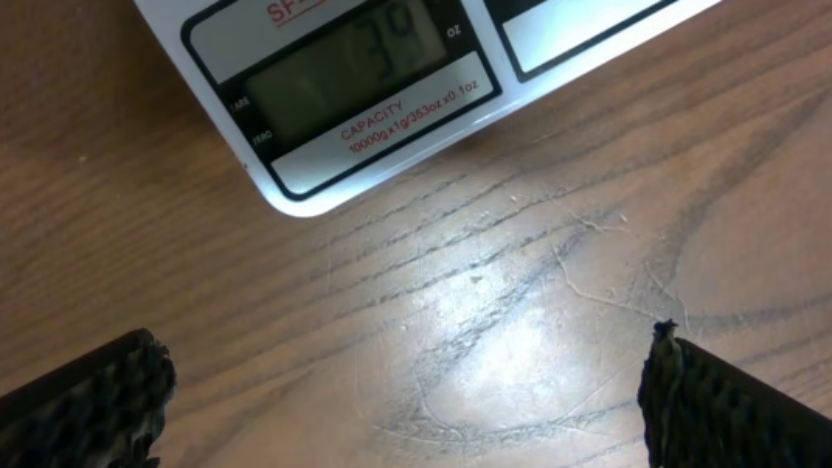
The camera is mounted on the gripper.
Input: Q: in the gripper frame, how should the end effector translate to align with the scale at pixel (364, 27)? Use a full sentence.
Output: The alignment correction needed for the scale in the gripper frame is 1.1 centimeters left and 5.2 centimeters up.
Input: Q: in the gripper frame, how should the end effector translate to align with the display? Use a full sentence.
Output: The alignment correction needed for the display in the gripper frame is 2.2 centimeters left and 3.8 centimeters up.
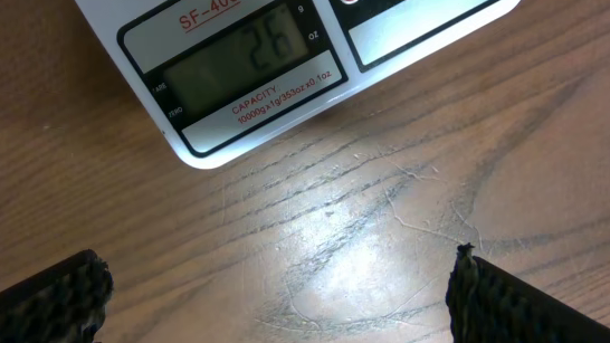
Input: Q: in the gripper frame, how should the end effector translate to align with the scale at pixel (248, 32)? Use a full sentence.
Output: The alignment correction needed for the scale in the gripper frame is 1.1 centimeters left and 5.2 centimeters up.
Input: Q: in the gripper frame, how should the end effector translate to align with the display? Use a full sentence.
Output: The alignment correction needed for the display in the gripper frame is 2.2 centimeters left and 3.9 centimeters up.
